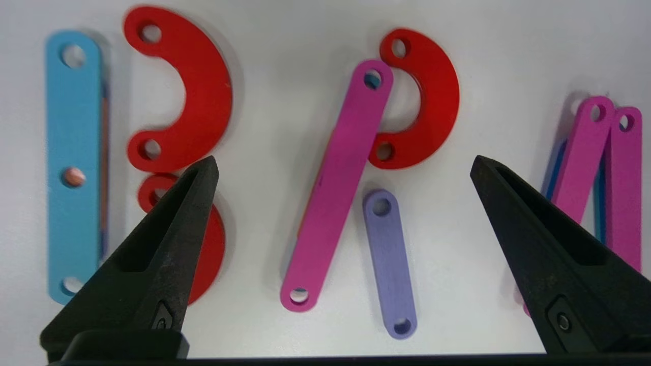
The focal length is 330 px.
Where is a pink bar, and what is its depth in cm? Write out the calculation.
Position in the image: (339, 183)
Edges: (292, 311), (380, 60)
Apparent size = √((380 - 292)² + (311 - 60)²) = 266 px
Real size ≈ 13.2 cm
Distance from the camera = focal length × real size / apparent size = 330 × 13.2 / 266 = 16.4 cm
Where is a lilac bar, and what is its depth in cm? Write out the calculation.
Position in the image: (390, 264)
Edges: (372, 267), (407, 260)
Apparent size = √((407 - 372)² + (267 - 260)²) = 36 px
Real size ≈ 1.9 cm
Distance from the camera = focal length × real size / apparent size = 330 × 1.9 / 36 = 17.4 cm
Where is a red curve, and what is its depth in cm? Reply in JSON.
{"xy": [433, 101], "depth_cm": 16.4}
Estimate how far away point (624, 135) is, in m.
0.179
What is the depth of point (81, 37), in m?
0.131
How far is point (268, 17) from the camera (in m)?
0.152
